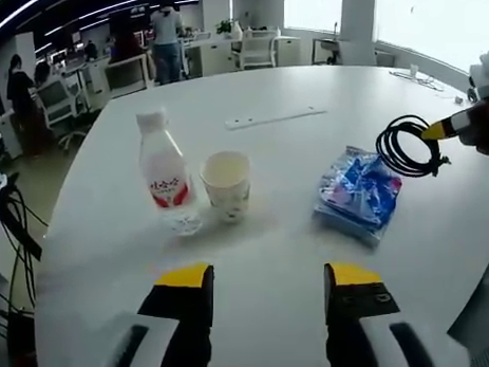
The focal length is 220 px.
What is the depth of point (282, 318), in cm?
19.6
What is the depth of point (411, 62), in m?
2.075
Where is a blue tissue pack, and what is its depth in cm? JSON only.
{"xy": [360, 188], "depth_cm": 30.9}
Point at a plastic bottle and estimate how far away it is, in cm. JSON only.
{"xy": [165, 172], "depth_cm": 21.6}
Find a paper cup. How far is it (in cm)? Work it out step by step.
Pixel: (224, 175)
Endpoints: (225, 151), (225, 221)
Size in the image = 221 - 151 = 70 px
Real size ≈ 9.5 cm
Distance = focal length × real size / size in the image = 220 × 9.5 / 70 = 29.9 cm
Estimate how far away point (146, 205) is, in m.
0.323
